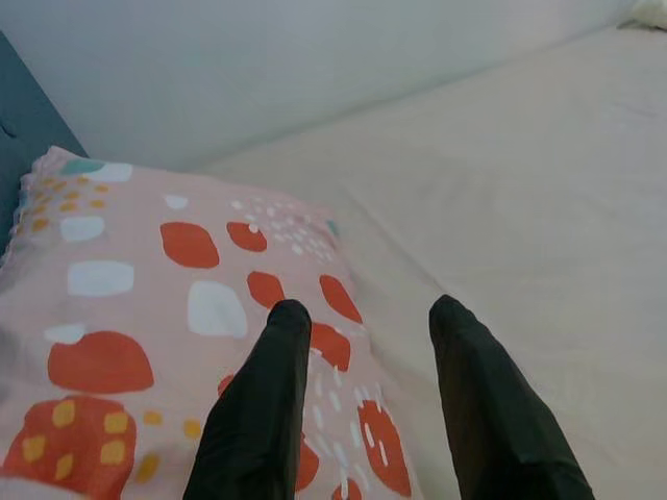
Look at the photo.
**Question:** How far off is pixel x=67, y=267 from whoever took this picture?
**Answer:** 0.284 m

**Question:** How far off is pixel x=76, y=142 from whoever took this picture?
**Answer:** 0.693 m

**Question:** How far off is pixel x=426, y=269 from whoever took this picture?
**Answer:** 0.529 m

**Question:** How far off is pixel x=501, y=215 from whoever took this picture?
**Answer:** 0.580 m

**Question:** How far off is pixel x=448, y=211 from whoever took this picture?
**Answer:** 0.601 m

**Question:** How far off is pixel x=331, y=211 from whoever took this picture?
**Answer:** 0.646 m

